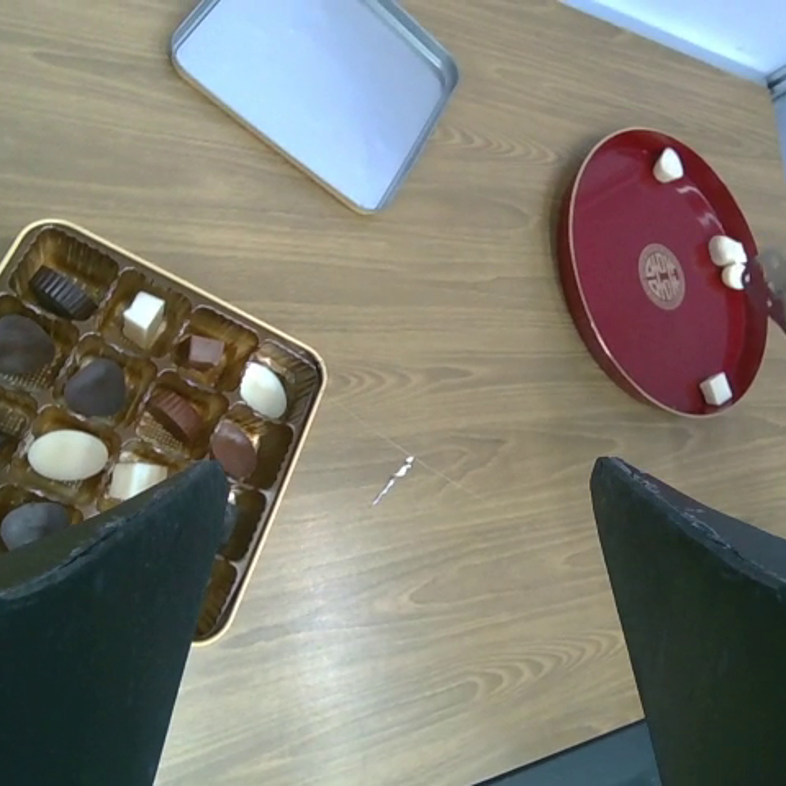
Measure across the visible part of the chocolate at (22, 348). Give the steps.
True span ≈ 3.1 cm
Edge pixels: (22, 316), (22, 374)
Apparent span = 374 - 316 = 58 px
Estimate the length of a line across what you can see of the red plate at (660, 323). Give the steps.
True span ≈ 29.8 cm
Edge pixels: (615, 135), (708, 413)
Apparent span = √((708 - 615)² + (413 - 135)²) = 293 px
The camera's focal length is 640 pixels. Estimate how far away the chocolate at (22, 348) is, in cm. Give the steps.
Distance from the camera = focal length × true span / apparent span = 640 × 3.1 / 58 = 34.2 cm
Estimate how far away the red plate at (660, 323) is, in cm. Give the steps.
Distance from the camera = focal length × true span / apparent span = 640 × 29.8 / 293 = 65.1 cm
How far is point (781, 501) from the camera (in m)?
0.72
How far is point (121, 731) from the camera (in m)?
0.10
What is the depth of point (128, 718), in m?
0.10
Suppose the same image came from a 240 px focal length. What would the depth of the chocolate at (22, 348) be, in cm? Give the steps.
Distance from the camera = focal length × true span / apparent span = 240 × 3.1 / 58 = 12.8 cm
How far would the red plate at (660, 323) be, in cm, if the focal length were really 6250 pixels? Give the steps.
Distance from the camera = focal length × true span / apparent span = 6250 × 29.8 / 293 = 635.7 cm
